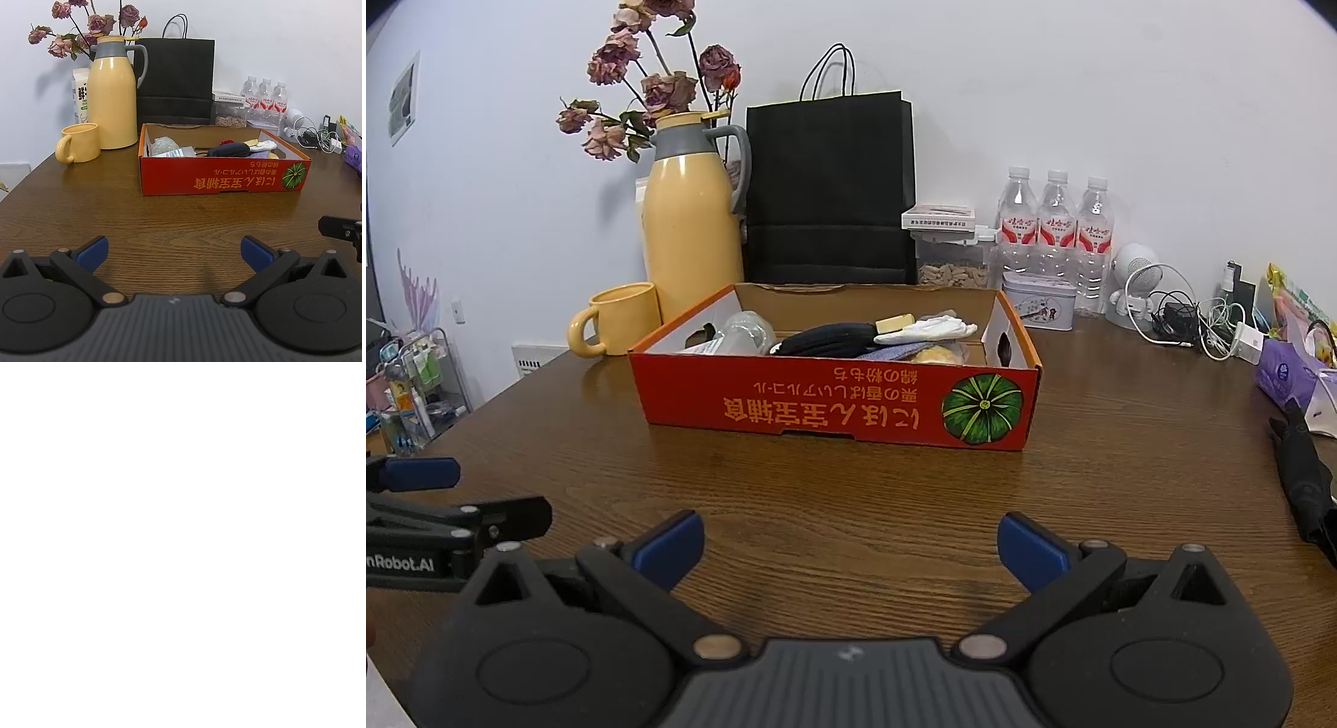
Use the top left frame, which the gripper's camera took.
What's the distance to the red cardboard box at 221,178 from the camera position (cm)? Number only. Answer: 34.3
For this photo, is the point at 31,248 or the point at 347,162 closer to the camera? Answer: point at 31,248
How far off is the point at 144,40 from whoever took this picture (cm)? Number only. Answer: 54.1
What is the distance between the camera and the point at 269,54 (cm)? Number only. Answer: 64.4
whether the yellow jug at 112,94 is farther from the viewer than the black paper bag at 173,81
(yes/no) Answer: no
What's the z-distance of the point at 131,242 from the camera (cm)? Number only. Answer: 24.9
What depth does the camera see the point at 216,46 at (cm)? Number only. Answer: 63.8
Find the depth of the point at 231,178. [cm] Number only. Answer: 34.6
